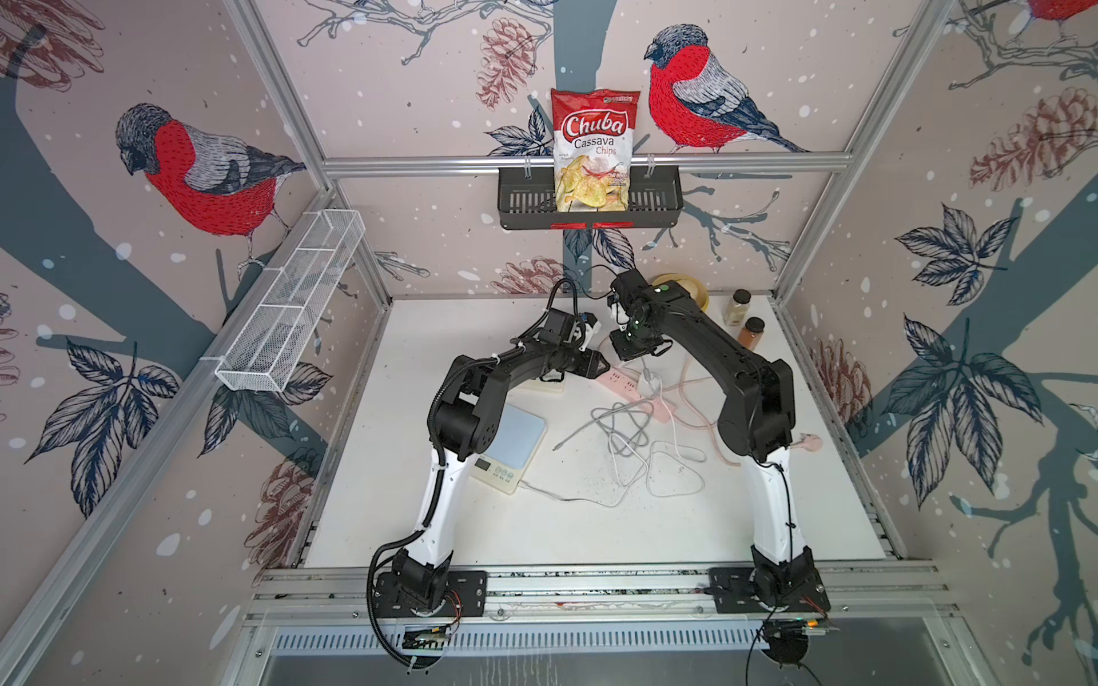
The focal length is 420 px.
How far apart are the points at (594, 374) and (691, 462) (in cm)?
28.1
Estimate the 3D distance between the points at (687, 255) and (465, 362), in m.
0.803
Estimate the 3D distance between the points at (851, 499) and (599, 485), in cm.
52.2
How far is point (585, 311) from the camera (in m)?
0.986
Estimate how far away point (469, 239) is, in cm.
114.3
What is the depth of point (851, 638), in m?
0.705
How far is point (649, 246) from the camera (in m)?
1.183
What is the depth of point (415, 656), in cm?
69.0
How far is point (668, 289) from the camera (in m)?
0.717
